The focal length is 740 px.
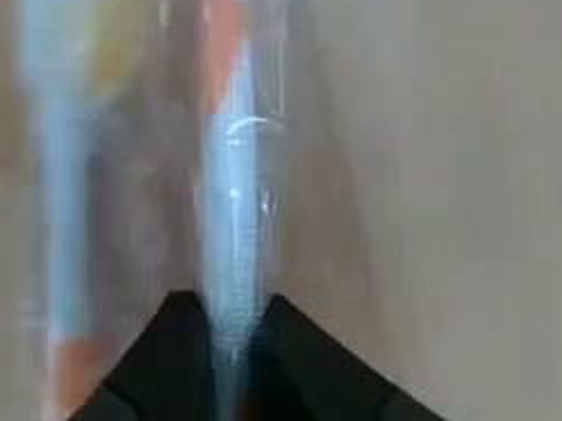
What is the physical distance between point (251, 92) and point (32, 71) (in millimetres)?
34

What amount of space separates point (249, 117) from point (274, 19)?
0.016 meters

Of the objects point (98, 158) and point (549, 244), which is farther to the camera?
point (549, 244)

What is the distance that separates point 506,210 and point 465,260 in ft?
0.037

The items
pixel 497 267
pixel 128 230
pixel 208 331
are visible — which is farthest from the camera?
pixel 497 267

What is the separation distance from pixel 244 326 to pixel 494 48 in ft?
0.218

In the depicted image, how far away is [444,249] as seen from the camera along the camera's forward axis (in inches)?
5.20

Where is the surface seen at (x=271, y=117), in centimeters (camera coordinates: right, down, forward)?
(-0.2, -1.5, 11.9)

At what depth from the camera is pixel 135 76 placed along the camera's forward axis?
0.112m

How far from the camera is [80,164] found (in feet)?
0.363

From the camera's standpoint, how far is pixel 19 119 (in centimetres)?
10.7

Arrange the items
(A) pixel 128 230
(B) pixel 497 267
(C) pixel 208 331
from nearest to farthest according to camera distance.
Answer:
(C) pixel 208 331, (A) pixel 128 230, (B) pixel 497 267

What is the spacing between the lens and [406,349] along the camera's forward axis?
132 mm

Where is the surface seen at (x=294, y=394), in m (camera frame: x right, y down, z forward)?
(0.001, 0.019, 0.076)

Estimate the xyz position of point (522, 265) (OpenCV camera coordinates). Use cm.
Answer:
(4.1, 0.9, 13.7)

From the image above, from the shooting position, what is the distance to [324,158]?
12.3cm

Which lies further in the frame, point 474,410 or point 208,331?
point 474,410

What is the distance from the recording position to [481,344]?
0.137 m

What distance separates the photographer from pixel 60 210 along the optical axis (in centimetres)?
11.1

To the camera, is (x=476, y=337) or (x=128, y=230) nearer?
(x=128, y=230)

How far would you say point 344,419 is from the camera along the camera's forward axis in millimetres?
70

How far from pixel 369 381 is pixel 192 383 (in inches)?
0.73

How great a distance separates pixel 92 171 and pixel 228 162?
0.022 m
